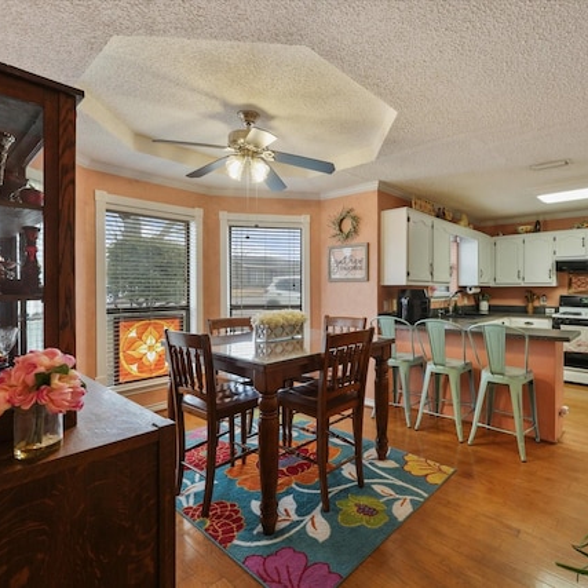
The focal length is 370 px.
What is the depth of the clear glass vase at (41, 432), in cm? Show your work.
Edges: (36, 404), (36, 459)
True size ~ 13.1 cm
Size in pixels = 459 - 404 = 55 px
Distance = focal length * true size / size in pixels = 370 * 13.1 / 55 = 88.1 cm
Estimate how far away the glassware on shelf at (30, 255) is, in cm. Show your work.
Edges: (31, 226), (29, 293)
True size ~ 18.8 cm
Size in pixels = sqrt((31 - 29)**2 + (293 - 226)**2) = 67 px
Distance = focal length * true size / size in pixels = 370 * 18.8 / 67 = 103.8 cm
